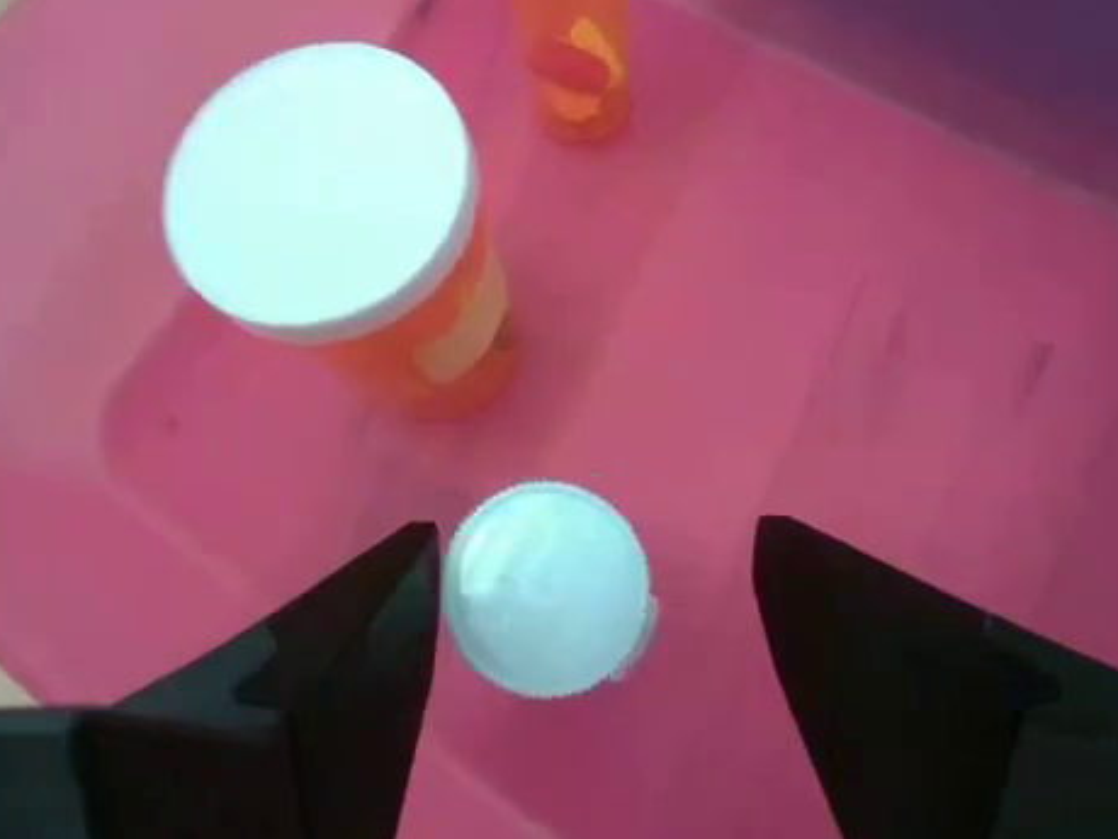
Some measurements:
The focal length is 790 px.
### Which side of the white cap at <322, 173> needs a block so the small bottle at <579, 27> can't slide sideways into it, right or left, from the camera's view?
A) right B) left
A) right

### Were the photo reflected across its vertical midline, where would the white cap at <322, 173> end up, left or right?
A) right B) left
A) right

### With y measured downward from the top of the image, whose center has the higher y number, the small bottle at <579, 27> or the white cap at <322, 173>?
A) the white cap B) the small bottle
A) the white cap

